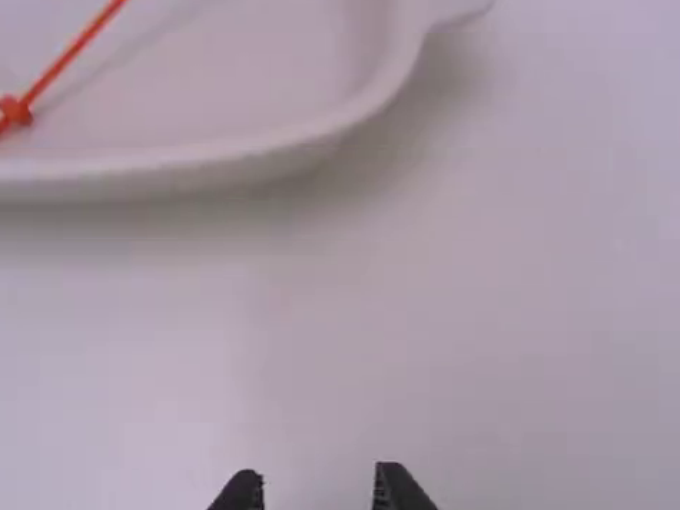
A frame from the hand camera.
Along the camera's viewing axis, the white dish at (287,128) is 14 cm out.
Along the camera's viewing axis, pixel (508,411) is 15 cm out.
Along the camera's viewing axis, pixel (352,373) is 15 cm out.
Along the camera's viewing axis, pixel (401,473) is 9 cm out.
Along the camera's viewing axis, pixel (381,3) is 18 cm out.
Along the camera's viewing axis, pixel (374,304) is 16 cm out.
